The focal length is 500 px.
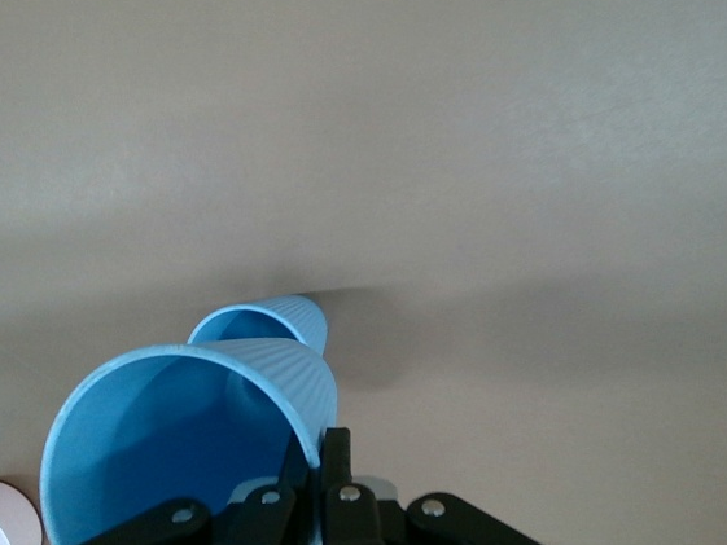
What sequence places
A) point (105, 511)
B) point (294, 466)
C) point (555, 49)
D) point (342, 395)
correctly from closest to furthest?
point (294, 466), point (105, 511), point (555, 49), point (342, 395)

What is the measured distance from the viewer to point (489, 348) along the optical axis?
0.39 meters

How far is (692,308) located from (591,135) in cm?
14.5

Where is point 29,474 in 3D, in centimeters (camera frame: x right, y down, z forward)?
(-31.8, 19.2, 46.7)

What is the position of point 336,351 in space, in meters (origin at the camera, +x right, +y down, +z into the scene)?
(-0.022, 0.063, 0.403)

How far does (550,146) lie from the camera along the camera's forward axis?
1.175 feet

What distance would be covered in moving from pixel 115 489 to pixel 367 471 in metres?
0.28

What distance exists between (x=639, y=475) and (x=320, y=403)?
0.33 metres

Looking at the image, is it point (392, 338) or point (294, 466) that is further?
point (392, 338)

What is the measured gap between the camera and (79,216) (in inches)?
16.38

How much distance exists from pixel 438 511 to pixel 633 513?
0.37 meters

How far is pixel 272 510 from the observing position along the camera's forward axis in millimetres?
111

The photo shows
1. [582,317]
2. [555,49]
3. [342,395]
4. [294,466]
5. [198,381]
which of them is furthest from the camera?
[342,395]

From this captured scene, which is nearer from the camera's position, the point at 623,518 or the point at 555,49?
the point at 555,49

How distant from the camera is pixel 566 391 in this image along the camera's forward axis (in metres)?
0.38

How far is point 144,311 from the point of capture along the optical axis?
0.42m

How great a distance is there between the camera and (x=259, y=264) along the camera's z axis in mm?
400

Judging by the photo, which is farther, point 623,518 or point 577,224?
point 623,518

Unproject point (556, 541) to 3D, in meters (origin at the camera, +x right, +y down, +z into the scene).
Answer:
(0.155, 0.217, 0.402)

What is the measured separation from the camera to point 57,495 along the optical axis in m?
0.14

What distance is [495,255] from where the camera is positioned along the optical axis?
37.5cm

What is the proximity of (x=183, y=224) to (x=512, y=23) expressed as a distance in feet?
0.95

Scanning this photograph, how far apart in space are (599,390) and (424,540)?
0.32 m
